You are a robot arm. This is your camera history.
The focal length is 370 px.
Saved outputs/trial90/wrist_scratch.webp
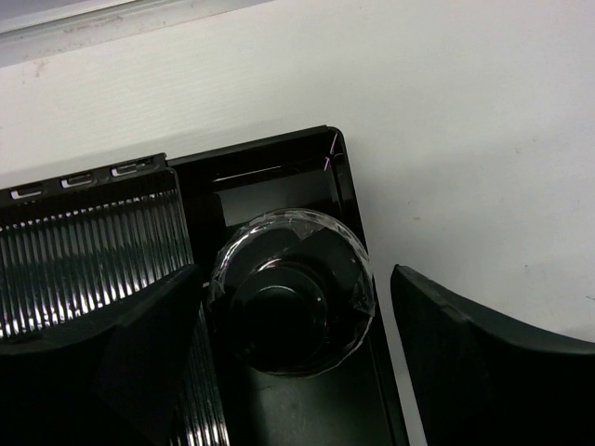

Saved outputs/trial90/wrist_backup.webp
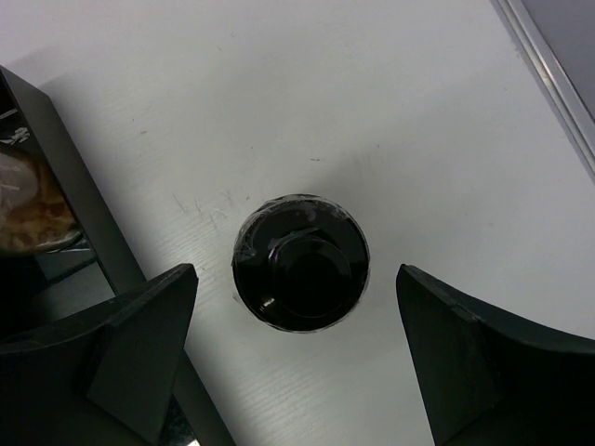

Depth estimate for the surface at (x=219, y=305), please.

approx. 25.1 cm

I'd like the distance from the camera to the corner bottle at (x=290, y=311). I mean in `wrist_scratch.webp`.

approx. 9.6 cm

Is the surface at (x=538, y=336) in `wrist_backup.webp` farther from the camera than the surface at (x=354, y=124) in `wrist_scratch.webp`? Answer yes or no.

no

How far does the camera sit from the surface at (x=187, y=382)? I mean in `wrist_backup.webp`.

approx. 22.4 cm

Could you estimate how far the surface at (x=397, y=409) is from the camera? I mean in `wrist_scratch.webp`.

approx. 18.9 cm

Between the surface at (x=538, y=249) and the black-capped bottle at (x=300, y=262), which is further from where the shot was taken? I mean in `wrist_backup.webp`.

the surface at (x=538, y=249)

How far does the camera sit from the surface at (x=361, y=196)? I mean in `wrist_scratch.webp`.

approx. 23.6 cm

